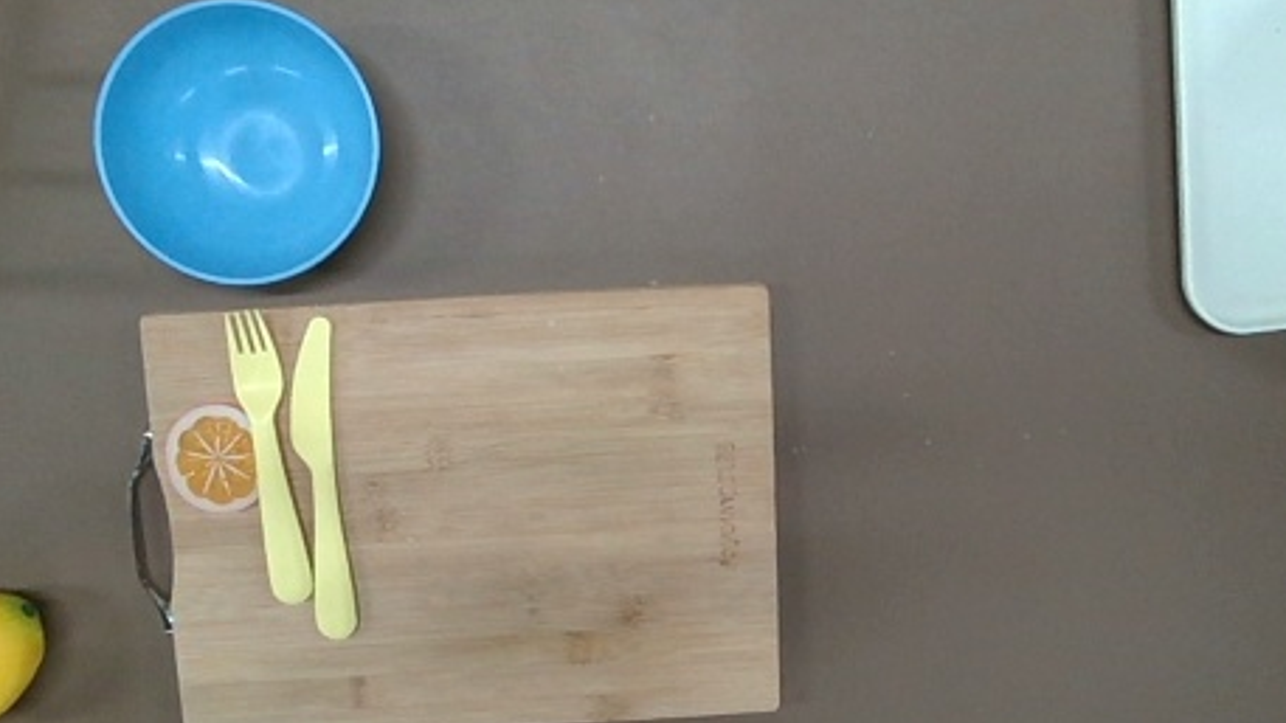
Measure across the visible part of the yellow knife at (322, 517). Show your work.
Physical size ≈ 16.2 cm
Opposite edges: (306, 337), (334, 636)
Size in pixels = √((334 - 306)² + (636 - 337)²) = 300 px
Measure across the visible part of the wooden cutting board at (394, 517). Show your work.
Physical size ≈ 32.0 cm
Opposite edges: (172, 528), (771, 500)
Size in pixels = √((771 - 172)² + (528 - 500)²) = 600 px
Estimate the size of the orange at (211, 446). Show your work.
Physical size ≈ 5.5 cm
Opposite edges: (211, 406), (211, 510)
Size in pixels = 510 - 406 = 104 px
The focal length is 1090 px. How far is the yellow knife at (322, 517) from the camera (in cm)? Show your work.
Distance from the camera = focal length × physical size / size in pixels = 1090 × 16.2 / 300 = 58.9 cm
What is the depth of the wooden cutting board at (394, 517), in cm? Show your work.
Distance from the camera = focal length × physical size / size in pixels = 1090 × 32.0 / 600 = 58.1 cm
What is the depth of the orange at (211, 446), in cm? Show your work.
Distance from the camera = focal length × physical size / size in pixels = 1090 × 5.5 / 104 = 57.6 cm
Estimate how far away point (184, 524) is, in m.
0.577
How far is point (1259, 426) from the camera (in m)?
0.606
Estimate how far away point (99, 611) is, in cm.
59.7
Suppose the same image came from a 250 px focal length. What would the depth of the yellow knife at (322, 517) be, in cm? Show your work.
Distance from the camera = focal length × physical size / size in pixels = 250 × 16.2 / 300 = 13.5 cm
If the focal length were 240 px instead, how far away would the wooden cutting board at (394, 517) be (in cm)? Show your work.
Distance from the camera = focal length × physical size / size in pixels = 240 × 32.0 / 600 = 12.8 cm
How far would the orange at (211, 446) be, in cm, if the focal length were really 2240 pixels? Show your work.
Distance from the camera = focal length × physical size / size in pixels = 2240 × 5.5 / 104 = 118.5 cm
